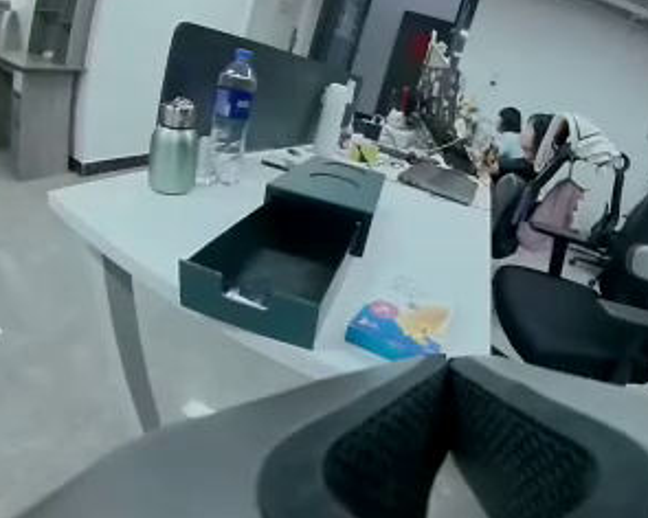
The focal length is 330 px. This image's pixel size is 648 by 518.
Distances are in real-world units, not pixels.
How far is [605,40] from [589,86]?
1.942ft

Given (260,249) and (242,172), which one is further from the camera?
(242,172)

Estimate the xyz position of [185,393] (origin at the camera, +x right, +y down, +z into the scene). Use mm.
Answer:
(-141, 133, 340)

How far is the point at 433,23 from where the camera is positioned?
317.7 centimetres

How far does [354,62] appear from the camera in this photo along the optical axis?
3.928 meters

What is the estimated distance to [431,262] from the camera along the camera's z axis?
0.491 m

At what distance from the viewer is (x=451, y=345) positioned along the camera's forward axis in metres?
0.329

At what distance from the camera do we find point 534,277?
1.026 meters

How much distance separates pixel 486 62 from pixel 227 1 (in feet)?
8.939

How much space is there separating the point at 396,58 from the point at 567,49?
209.0 centimetres

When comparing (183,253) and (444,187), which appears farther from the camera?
(444,187)

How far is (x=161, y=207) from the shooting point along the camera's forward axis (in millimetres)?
493

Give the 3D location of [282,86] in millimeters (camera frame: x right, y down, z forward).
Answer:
(-120, -402, 756)

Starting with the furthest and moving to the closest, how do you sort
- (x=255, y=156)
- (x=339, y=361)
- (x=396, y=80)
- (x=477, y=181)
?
(x=396, y=80), (x=477, y=181), (x=255, y=156), (x=339, y=361)

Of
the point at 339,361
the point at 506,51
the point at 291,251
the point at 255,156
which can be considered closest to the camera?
the point at 339,361

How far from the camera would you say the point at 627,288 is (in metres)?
0.824

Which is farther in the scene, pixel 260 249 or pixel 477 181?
pixel 477 181

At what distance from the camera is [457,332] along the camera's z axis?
1.148 ft

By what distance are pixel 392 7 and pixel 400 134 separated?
3300 millimetres

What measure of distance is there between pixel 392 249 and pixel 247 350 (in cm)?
27.5

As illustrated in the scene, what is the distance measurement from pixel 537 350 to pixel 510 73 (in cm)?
343.8

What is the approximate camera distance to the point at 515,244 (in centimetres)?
161.8

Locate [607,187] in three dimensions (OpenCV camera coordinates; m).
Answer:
(2.732, -0.639, 2.387)
